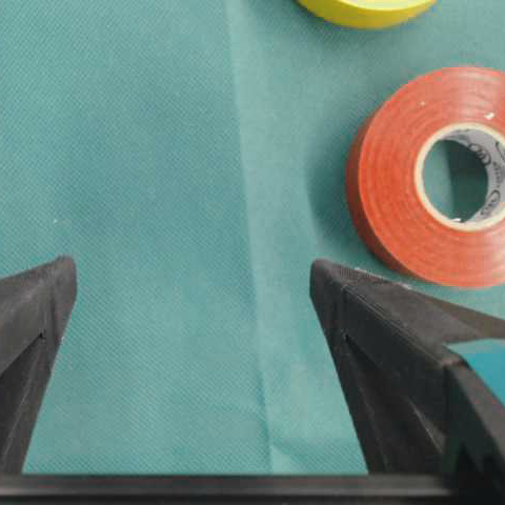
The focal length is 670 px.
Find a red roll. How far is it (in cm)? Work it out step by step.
Pixel: (470, 105)
Edges: (436, 72), (436, 282)
Size in pixels = 282 - 72 = 210 px
Real size: about 7.0 cm
Distance from the camera = focal length * real size / size in pixels = 670 * 7.0 / 210 = 22.3 cm
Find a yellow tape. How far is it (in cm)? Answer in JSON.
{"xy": [351, 16], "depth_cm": 23.3}
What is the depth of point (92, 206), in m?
0.235
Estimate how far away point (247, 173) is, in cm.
23.8
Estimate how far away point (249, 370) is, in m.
0.236
